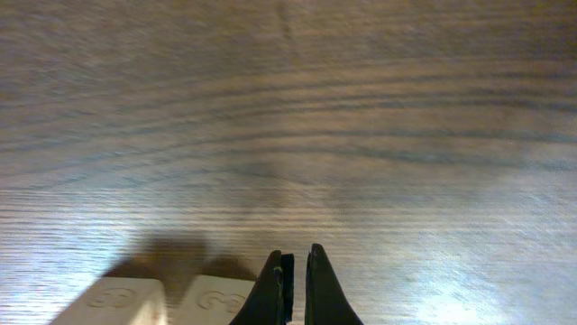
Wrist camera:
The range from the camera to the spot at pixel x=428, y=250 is 4.6 inches.
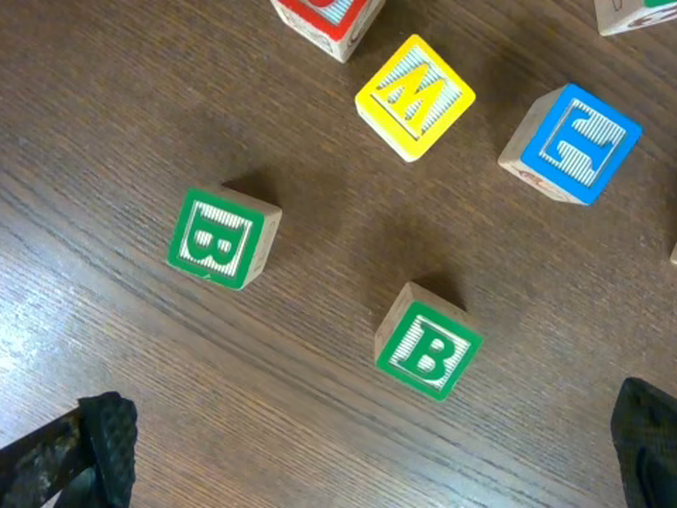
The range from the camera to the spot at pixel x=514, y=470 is 8.0 inches.
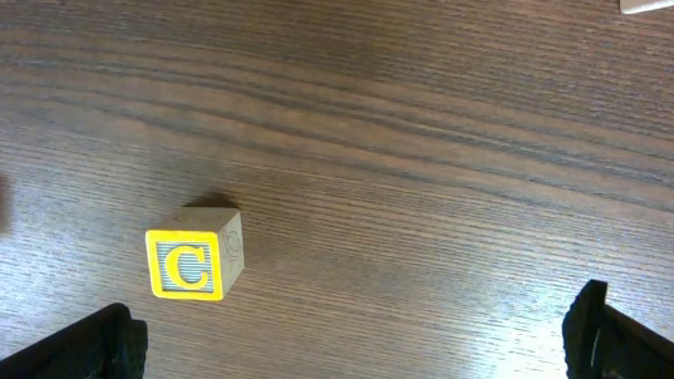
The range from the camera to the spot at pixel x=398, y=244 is 7.2 inches.
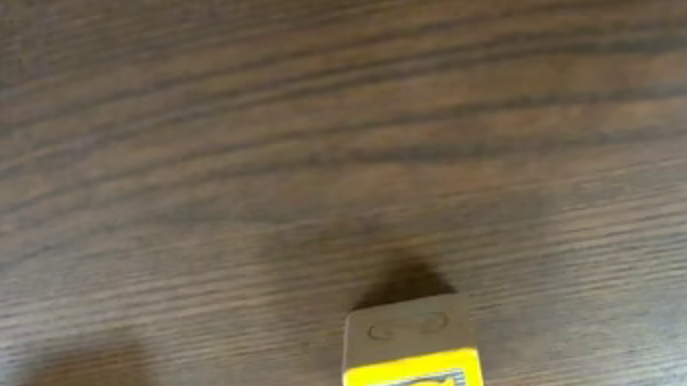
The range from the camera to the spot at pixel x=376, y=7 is 5.8 inches.
